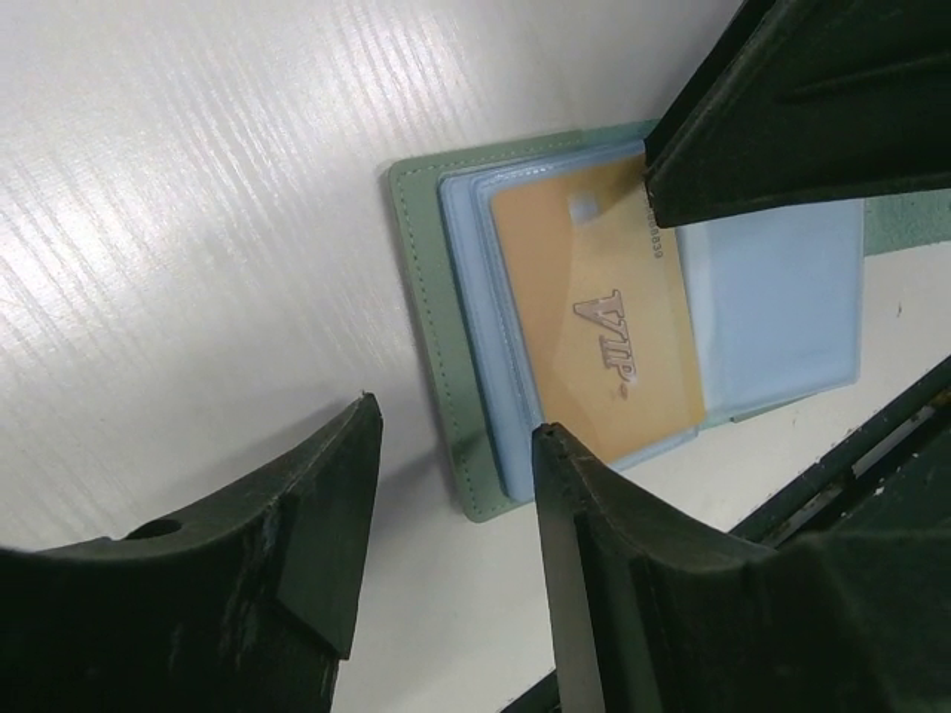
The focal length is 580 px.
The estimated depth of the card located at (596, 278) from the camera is 7 inches.
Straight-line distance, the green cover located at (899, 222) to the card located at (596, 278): 6 inches.
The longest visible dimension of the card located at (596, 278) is 3 inches.
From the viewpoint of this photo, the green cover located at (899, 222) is 9 inches away.
